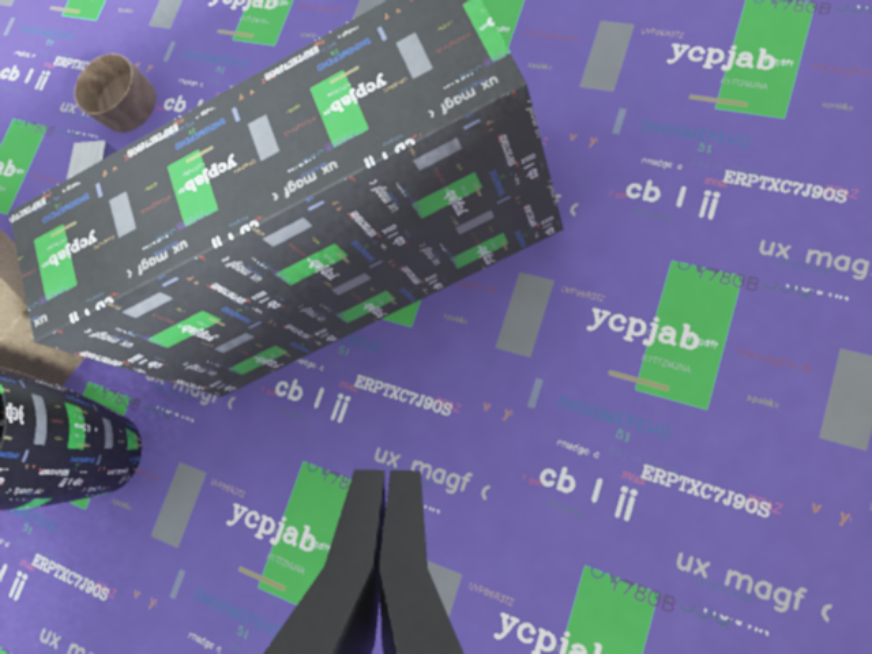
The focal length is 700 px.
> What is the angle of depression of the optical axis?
About 68 degrees
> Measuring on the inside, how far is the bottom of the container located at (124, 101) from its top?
About 2.3 cm
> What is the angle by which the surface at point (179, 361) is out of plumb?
About 0 degrees
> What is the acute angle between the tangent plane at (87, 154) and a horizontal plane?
About 0 degrees
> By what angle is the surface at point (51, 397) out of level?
About 86 degrees
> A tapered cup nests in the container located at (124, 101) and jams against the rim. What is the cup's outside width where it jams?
About 5.0 cm
